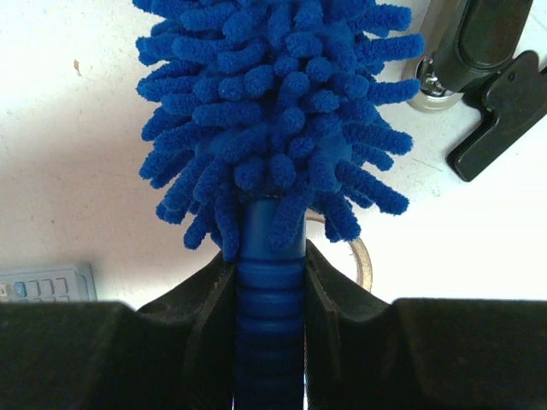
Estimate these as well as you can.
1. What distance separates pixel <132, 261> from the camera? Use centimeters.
I'd estimate 24.0 centimeters.
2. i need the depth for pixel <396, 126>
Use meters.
Roughly 0.212 meters.
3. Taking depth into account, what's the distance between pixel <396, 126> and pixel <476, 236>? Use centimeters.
Estimated: 8.8 centimeters.
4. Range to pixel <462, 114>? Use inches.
About 8.1 inches from the camera.
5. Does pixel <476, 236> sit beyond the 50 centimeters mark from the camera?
no
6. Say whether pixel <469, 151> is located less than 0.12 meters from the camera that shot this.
no
